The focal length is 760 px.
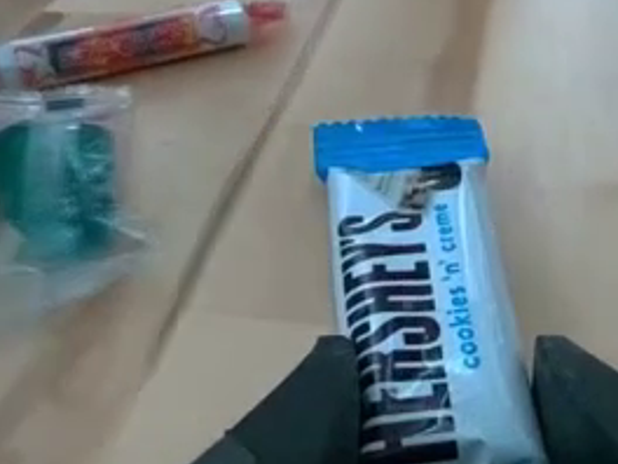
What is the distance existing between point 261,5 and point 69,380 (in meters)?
0.122

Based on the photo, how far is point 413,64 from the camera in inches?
7.43

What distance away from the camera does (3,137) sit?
16.3 cm

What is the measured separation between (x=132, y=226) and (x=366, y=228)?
5.0 cm

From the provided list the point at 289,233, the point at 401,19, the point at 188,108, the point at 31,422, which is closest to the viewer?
the point at 31,422

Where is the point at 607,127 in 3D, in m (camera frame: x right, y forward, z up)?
(0.065, 0.160, 0.023)

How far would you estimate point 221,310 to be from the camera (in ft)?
0.424

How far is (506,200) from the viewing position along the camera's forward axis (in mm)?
145

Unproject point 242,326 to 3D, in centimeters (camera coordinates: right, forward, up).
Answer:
(-1.1, 12.6, -1.6)

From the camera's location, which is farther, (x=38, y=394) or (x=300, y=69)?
(x=300, y=69)

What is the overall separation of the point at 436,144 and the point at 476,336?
0.154ft

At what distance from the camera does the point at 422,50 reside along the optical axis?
195mm

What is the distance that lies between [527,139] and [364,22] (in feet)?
0.231

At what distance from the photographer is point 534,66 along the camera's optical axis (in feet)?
0.602

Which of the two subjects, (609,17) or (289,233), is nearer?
(289,233)

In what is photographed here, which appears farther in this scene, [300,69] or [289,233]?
[300,69]

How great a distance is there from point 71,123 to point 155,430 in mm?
80

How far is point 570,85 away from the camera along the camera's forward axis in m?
0.175

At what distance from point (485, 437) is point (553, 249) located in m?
0.052

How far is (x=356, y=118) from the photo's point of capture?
172 mm

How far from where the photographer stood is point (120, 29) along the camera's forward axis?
19.3cm

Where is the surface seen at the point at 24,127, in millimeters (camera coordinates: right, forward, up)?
(-59, 163, 22)

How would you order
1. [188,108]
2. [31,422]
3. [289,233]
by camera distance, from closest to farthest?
[31,422] → [289,233] → [188,108]
